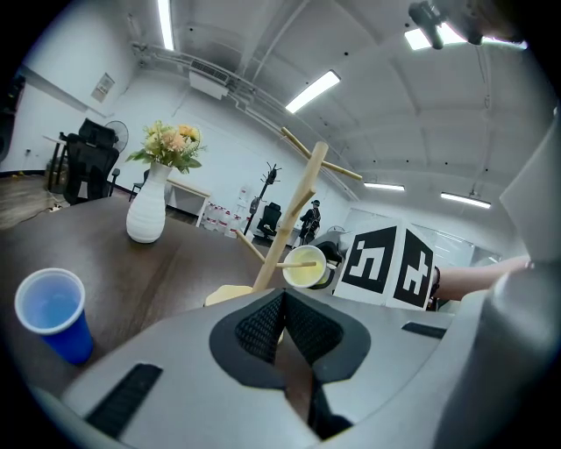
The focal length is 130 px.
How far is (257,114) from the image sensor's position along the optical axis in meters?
2.366

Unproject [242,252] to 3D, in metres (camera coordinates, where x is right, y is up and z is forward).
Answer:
(-0.154, -0.116, 0.505)

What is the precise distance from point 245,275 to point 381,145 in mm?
4156

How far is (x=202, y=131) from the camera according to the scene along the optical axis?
2377mm

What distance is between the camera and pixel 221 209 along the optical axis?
2.812m

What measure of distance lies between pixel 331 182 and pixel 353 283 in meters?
4.935

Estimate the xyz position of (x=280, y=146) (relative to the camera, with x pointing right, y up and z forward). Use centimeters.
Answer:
(-1.6, 207.7, 332.4)

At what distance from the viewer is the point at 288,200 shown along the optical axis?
150.25 inches

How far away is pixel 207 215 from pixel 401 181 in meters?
5.637

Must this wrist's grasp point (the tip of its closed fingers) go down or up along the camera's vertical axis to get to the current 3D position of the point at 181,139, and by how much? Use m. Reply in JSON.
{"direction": "up", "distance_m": 0.240}

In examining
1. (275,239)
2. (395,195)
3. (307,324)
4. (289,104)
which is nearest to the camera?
(307,324)

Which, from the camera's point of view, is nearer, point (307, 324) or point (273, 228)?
point (307, 324)

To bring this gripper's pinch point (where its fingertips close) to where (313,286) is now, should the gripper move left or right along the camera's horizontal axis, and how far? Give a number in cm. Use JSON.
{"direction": "right", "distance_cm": 4.1}

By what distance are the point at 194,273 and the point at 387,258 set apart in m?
0.339

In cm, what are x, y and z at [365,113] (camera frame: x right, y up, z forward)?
(179.4, 235.3, 207.5)

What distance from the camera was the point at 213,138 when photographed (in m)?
2.544

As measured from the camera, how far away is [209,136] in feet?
8.132

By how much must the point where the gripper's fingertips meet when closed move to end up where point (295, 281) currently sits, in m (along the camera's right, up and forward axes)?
(0.015, -0.041, 0.094)

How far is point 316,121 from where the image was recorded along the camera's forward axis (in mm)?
2971

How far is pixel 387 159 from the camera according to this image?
2985mm

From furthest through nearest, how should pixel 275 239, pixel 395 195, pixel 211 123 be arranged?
pixel 395 195 → pixel 211 123 → pixel 275 239

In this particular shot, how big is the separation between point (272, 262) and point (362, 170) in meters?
4.845

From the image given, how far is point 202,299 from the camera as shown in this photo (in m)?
0.203

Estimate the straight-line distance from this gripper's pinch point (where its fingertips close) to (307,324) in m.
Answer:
0.040

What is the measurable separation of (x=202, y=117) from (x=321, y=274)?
3.733 meters

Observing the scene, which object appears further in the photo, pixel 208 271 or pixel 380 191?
pixel 380 191

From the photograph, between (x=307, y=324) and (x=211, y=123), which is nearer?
(x=307, y=324)
